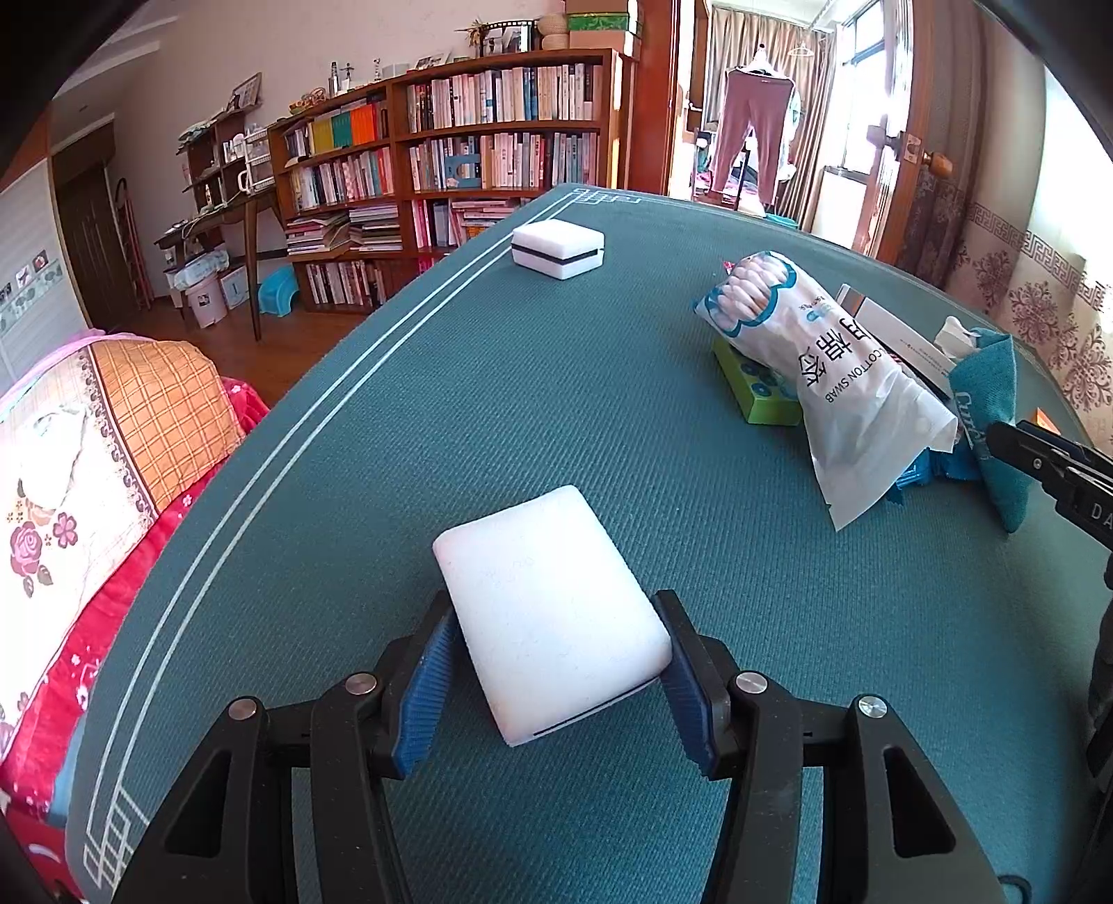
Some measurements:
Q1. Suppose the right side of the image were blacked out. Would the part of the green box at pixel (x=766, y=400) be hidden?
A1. yes

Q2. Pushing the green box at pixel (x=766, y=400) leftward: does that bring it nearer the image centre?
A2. yes

